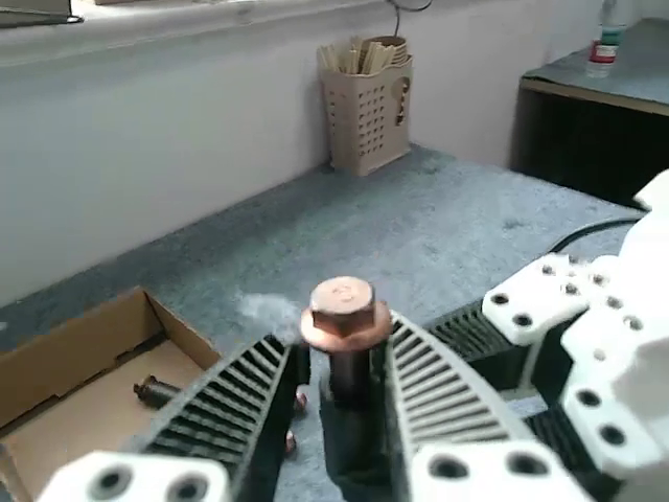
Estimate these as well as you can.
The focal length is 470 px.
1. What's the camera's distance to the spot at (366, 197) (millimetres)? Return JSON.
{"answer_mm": 680}
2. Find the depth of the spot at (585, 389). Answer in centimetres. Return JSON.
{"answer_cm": 11.9}
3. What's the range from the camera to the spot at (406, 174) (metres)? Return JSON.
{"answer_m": 0.742}
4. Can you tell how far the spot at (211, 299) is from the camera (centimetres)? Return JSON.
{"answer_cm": 49.7}
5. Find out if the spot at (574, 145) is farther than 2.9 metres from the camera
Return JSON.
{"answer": false}
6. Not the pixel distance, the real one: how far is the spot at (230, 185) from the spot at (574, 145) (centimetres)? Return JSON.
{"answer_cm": 124.0}
